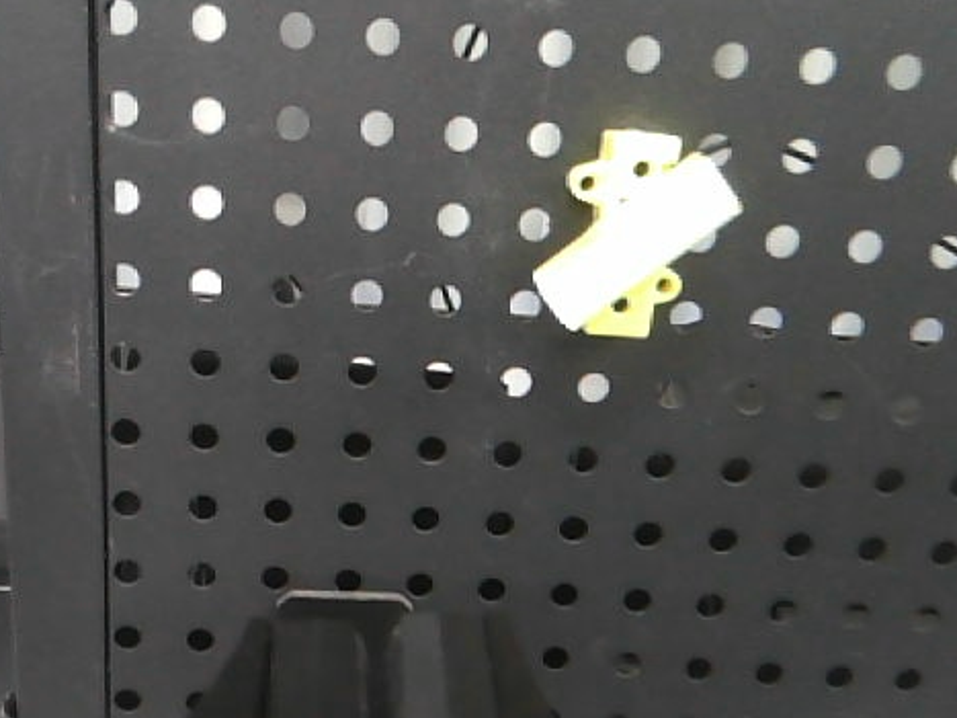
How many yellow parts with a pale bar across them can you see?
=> There is one.
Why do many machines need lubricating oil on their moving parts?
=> Oil reduces friction and wear between parts that rub against each other.
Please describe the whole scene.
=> A dark panel with rows of round holes fills most of the view, with bright light showing through many of the upper holes. A bright yellow piece with small holes and a pale bar across it sits in the upper right part of the view. Part of a dark gripper can be seen at the bottom.
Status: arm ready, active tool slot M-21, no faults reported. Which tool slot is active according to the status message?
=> Tool slot M-21.
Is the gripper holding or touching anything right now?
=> No, the gripper does not appear to be holding anything.
Can u tell how long the white bar at (634, 245) is
I need it in centimetres.
=> 3.6
Give your best guess for how wide the white bar at (634, 245) is. I need it in centimetres.
=> 1.4
camera to the white bar at (634, 245) distance pls
I need it in centimetres.
=> 17.8
